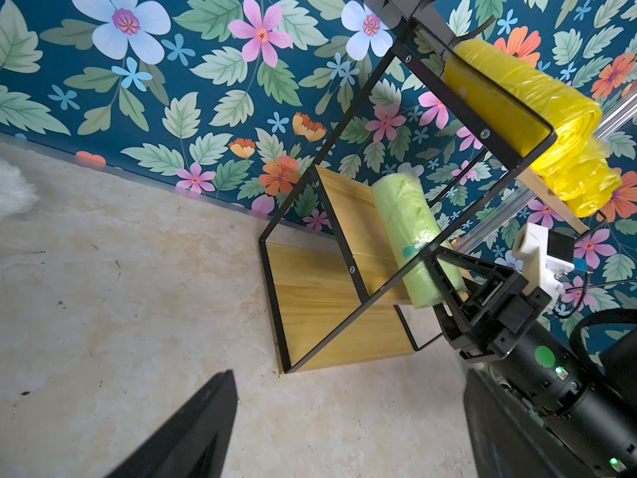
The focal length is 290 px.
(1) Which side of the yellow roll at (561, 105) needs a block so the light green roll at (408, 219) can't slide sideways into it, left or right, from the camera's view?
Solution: left
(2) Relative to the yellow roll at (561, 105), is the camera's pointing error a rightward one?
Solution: no
